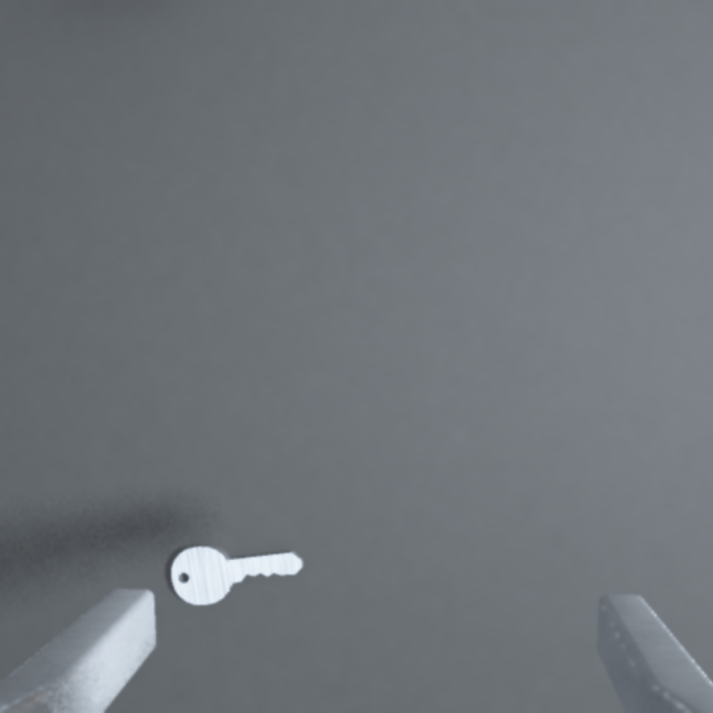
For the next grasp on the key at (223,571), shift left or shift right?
left

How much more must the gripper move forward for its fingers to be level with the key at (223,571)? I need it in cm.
roughly 10 cm

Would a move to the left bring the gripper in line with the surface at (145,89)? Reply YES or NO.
YES

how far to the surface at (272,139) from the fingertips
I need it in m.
roughly 0.16 m

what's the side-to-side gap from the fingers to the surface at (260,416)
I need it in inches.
2 in to the left

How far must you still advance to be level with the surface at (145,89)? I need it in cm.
roughly 10 cm

